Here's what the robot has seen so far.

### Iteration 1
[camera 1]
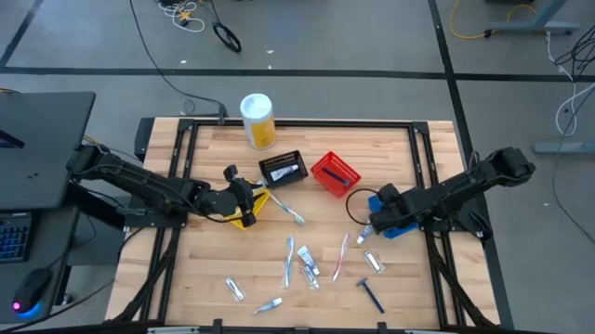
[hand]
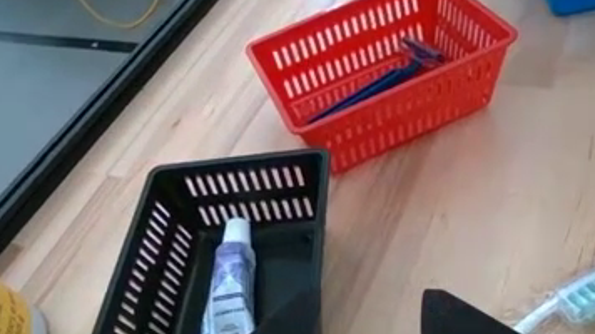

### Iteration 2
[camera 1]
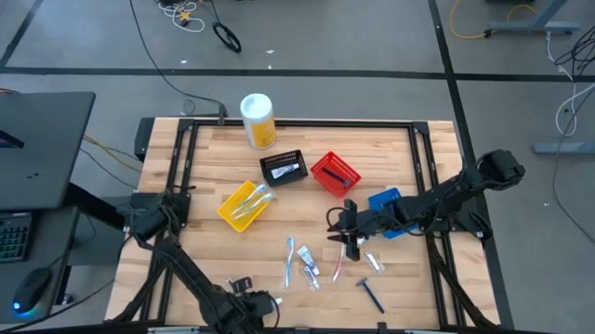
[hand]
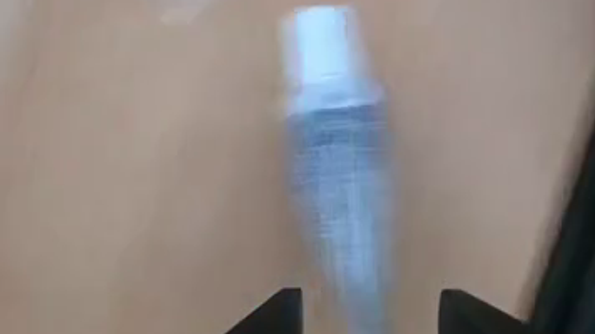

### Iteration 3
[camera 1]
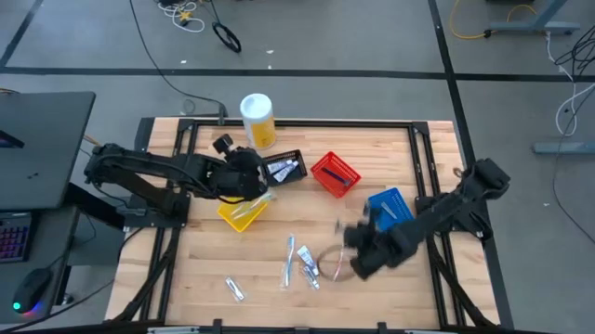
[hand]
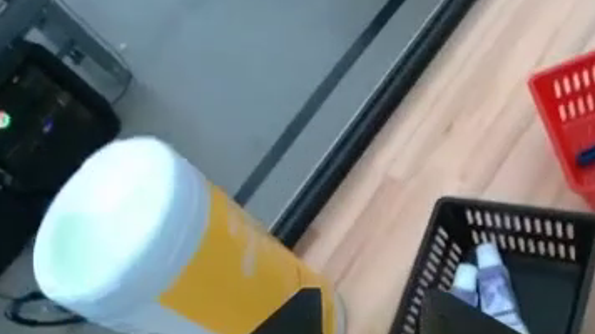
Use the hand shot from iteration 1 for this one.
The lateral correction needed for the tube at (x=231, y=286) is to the left.
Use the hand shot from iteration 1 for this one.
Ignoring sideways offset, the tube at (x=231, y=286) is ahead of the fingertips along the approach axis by 7 inches.
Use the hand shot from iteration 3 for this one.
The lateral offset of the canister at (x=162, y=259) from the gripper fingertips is 4 inches to the left.
